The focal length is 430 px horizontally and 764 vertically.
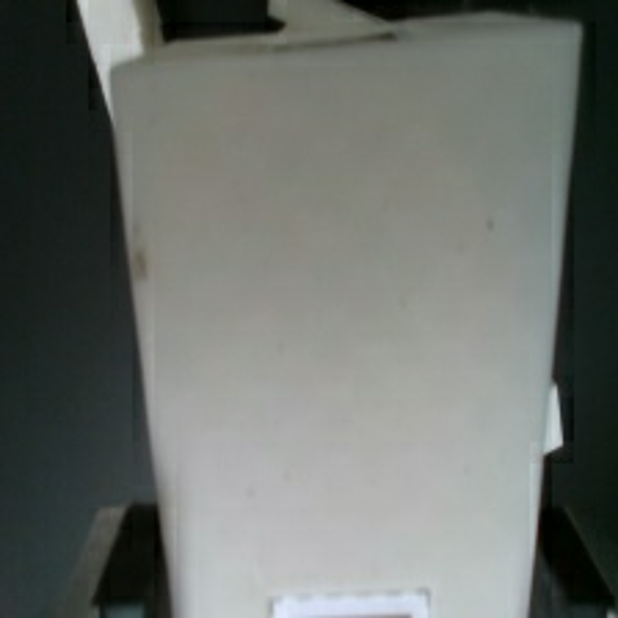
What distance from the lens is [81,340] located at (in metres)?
0.22

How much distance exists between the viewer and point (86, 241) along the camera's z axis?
20.9cm

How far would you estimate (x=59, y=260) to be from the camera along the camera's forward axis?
0.695ft

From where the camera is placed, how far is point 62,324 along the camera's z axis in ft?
0.72

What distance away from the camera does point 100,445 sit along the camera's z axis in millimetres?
232

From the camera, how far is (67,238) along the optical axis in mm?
209

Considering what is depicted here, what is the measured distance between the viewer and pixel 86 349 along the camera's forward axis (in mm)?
220

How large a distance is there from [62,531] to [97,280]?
0.09m

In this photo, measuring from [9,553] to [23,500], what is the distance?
2.2cm

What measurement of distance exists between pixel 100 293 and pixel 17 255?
0.135 feet

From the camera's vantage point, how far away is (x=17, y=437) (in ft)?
0.76

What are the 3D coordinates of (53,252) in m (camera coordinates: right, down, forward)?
(-0.125, -0.014, 0.211)

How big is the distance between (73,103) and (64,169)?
0.061ft

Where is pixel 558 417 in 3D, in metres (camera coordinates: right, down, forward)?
(0.128, 0.033, 0.228)

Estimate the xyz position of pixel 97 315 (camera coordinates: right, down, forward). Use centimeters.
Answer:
(-10.7, 0.3, 21.6)

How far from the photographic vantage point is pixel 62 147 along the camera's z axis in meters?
0.20

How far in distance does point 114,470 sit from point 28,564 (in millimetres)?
64
